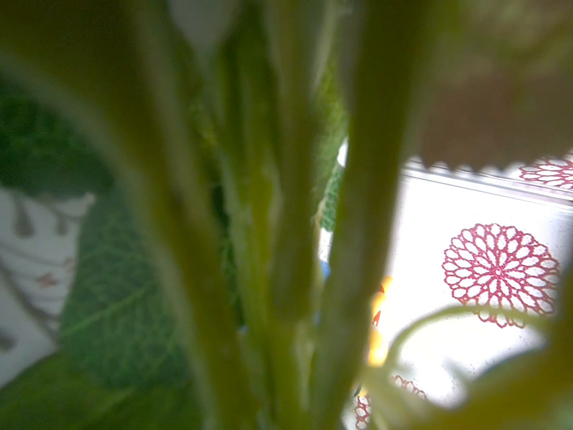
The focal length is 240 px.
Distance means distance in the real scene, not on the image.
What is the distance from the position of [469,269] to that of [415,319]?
0.157 meters

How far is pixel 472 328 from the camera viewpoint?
50.3cm

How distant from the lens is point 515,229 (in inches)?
20.05

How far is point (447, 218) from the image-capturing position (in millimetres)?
556

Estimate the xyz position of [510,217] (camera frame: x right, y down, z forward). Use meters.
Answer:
(0.491, 0.005, 0.515)

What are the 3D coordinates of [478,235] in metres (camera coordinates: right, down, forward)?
(0.431, 0.043, 0.530)

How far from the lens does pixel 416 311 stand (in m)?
0.543

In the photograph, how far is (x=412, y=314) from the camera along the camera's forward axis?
54.5cm

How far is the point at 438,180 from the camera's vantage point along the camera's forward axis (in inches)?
22.77

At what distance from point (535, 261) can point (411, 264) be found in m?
0.233

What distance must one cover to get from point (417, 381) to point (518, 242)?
35.5 cm

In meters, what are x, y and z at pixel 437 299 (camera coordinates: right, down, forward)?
(0.339, 0.178, 0.534)

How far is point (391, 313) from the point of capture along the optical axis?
55.9 centimetres

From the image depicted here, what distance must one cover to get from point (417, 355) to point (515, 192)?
1.302 ft

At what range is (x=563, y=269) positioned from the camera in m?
0.468

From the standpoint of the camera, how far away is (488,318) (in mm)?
496
